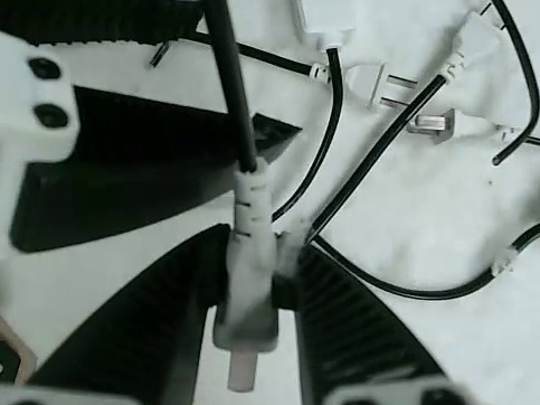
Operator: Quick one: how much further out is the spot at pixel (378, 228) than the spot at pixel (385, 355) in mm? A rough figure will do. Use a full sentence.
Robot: Along the optical axis, the spot at pixel (378, 228) is offset behind the spot at pixel (385, 355) by 150 mm.
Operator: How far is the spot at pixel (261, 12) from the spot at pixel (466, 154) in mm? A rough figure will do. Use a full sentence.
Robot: The segment joining the spot at pixel (261, 12) and the spot at pixel (466, 154) has a length of 132 mm.
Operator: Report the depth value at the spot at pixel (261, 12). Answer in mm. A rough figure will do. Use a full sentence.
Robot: In camera coordinates, the spot at pixel (261, 12) has a depth of 273 mm.
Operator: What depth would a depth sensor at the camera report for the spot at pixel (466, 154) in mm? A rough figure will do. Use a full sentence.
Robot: From where the picture was taken, the spot at pixel (466, 154) is about 246 mm away.
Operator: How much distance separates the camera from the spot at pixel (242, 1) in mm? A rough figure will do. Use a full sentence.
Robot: The scene depth at the spot at pixel (242, 1) is 276 mm.
